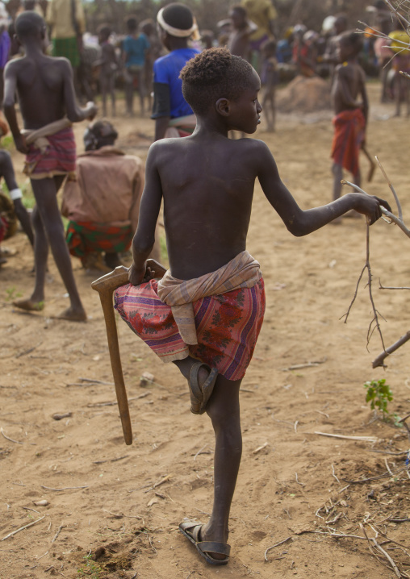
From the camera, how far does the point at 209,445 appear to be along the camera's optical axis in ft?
9.39

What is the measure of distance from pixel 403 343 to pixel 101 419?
61.3 inches

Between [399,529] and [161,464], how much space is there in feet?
3.42

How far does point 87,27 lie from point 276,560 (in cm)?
1857

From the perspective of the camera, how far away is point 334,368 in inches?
143

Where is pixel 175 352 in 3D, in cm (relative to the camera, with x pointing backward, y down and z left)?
(-206, 22, 10)

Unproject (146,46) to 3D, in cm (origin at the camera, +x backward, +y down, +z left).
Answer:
(-1263, -509, 122)

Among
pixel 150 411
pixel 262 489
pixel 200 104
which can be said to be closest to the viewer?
pixel 200 104

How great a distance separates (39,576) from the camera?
2.07 meters

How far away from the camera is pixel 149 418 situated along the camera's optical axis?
314cm

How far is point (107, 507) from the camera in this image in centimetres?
245

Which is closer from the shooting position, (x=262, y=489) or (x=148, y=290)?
(x=148, y=290)

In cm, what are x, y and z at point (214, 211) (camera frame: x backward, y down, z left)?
(-195, -25, -3)

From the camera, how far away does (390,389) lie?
131 inches

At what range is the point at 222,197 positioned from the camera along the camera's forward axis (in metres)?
1.93

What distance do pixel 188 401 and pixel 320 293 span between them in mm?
1900

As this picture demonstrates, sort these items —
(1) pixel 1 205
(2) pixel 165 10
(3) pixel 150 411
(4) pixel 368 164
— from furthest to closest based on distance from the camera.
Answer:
(4) pixel 368 164, (1) pixel 1 205, (2) pixel 165 10, (3) pixel 150 411

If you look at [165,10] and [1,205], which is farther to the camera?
[1,205]

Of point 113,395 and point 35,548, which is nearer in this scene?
point 35,548

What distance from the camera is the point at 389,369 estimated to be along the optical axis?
3.55 m

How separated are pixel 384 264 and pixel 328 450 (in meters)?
2.92

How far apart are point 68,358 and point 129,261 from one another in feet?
6.21

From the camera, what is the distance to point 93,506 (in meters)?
2.45
